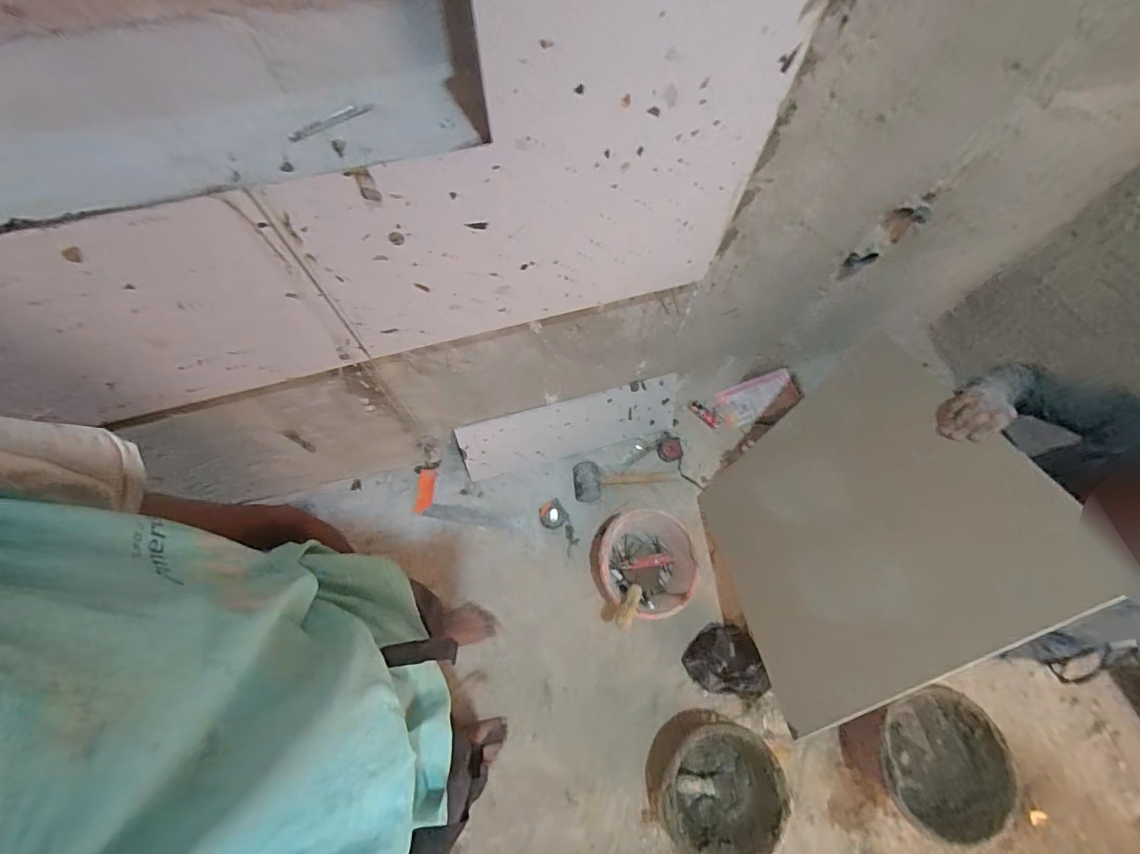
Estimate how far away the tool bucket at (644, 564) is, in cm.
120.4
